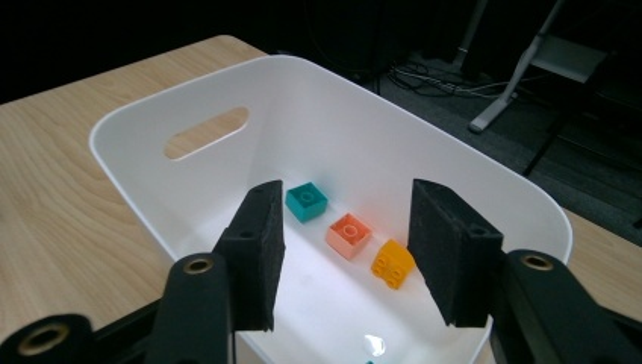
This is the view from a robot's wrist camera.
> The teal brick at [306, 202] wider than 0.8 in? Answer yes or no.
Yes.
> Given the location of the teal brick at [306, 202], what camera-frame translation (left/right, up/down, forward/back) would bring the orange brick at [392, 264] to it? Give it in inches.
3.0 in left; 2.0 in up; 1.8 in forward.
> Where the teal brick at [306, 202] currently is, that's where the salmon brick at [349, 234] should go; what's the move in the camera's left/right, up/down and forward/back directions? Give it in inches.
1.6 in left; 1.2 in up; 0.6 in forward.
